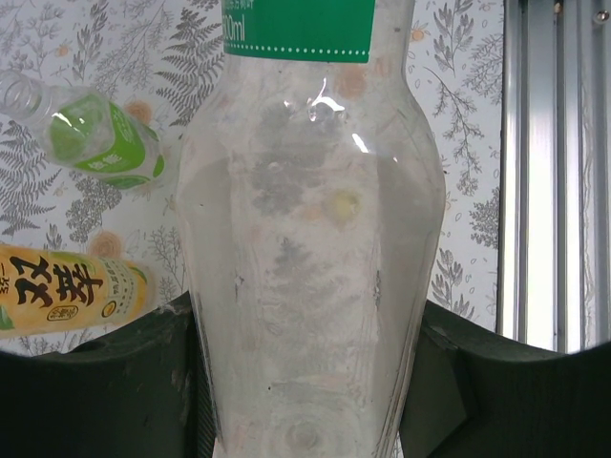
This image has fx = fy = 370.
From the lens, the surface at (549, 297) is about 30.4 centimetres away.
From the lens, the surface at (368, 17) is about 6.7 centimetres away.
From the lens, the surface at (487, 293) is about 31.3 centimetres away.
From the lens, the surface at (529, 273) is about 31.0 centimetres away.
